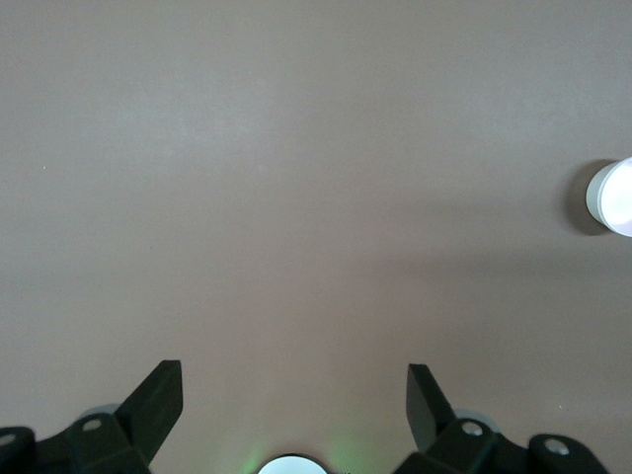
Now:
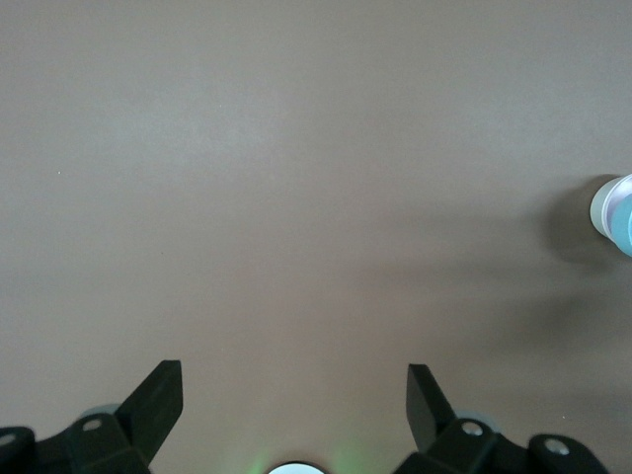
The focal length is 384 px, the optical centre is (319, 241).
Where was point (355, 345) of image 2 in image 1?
[349, 337]
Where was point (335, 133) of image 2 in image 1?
[323, 122]
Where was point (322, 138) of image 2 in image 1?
[310, 128]
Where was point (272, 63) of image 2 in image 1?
[257, 51]
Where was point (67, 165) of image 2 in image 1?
[53, 160]
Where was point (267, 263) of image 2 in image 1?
[257, 256]
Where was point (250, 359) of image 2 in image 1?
[243, 354]
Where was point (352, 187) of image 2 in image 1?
[342, 177]
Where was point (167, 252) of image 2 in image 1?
[156, 247]
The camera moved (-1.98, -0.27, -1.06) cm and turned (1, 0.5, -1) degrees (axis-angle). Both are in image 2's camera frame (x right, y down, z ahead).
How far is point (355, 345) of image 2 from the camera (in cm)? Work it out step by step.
In image 1: (349, 337)
Lens distortion: small
With the camera's turn undone = (349, 337) rotated by (-1, -0.5, 1) degrees = (344, 345)
Disparity in x = 344 - 355 = -11 px
Pixels from centre = 344 - 319 = 25 px
Depth = (focal length · move right - pixels from centre · move ahead) / disparity = (384 · (-1.98) - 25 · (-1.06)) / (-11) = (-760.32 - (-26.5)) / (-11) = -733.82 / (-11) = 66.7 cm
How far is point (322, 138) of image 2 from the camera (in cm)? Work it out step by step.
In image 1: (310, 128)
Lens distortion: small
With the camera's turn undone = (310, 128) rotated by (-1, -0.5, 1) degrees = (309, 135)
Disparity in x = 309 - 322 = -13 px
Pixels from centre = 309 - 319 = -10 px
Depth = (focal length · move right - pixels from centre · move ahead) / disparity = (384 · (-1.98) - (-10) · (-1.06)) / (-13) = (-760.32 - 10.6) / (-13) = -770.92 / (-13) = 59.3 cm
